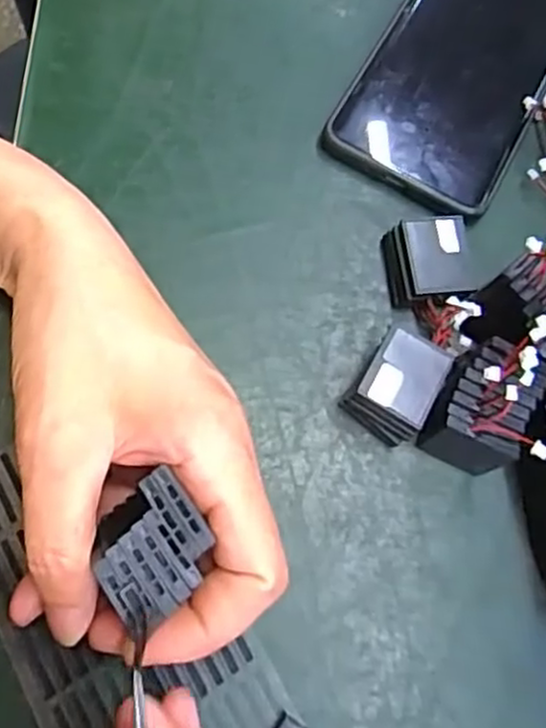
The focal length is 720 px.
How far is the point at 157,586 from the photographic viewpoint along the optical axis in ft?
0.704

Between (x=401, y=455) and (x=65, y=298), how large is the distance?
14.0 centimetres

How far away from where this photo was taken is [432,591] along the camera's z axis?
275mm

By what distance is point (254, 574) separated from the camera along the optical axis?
8.54 inches

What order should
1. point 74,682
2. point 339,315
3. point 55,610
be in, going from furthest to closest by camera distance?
1. point 339,315
2. point 74,682
3. point 55,610

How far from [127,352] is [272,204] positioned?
116 mm

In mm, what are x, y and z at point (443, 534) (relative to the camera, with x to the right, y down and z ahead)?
(60, 57, 279)

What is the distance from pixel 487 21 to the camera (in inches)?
12.45

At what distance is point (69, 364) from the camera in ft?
0.689

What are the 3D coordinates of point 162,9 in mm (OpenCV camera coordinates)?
(-52, -169, 315)

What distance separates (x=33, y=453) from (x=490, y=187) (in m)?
0.215

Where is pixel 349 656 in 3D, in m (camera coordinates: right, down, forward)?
(0.024, 0.094, 0.269)

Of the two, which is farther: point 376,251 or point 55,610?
point 376,251

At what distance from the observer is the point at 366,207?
0.304 m

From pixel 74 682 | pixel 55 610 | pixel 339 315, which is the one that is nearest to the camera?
pixel 55 610

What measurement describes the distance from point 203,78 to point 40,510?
0.200 metres

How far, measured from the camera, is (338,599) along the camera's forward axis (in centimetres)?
27.1

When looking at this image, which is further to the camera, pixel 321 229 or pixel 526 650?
pixel 321 229

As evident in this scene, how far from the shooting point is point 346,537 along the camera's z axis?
275 millimetres

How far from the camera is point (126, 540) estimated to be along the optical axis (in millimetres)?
212

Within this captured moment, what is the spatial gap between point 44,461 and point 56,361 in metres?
0.028
